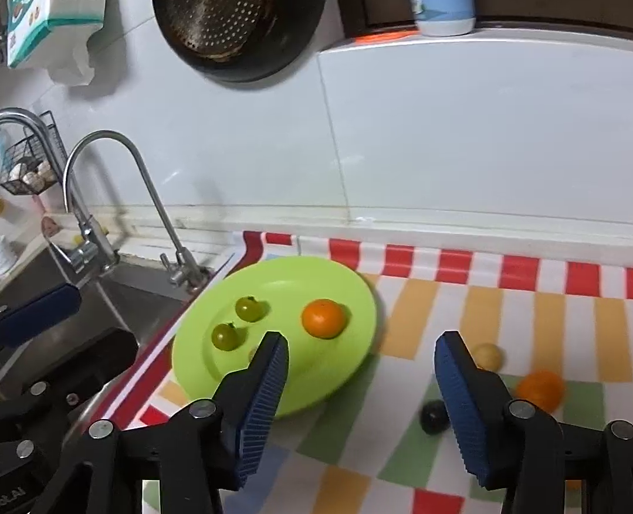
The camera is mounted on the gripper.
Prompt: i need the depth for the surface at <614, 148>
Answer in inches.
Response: 9.6 in.

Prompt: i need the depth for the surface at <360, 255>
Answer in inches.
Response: 16.9 in.

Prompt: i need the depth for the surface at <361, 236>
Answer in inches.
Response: 16.7 in.

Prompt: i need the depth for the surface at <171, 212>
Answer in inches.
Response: 22.9 in.

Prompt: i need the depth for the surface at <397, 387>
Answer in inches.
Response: 11.3 in.

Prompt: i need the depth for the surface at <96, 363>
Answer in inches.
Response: 4.4 in.

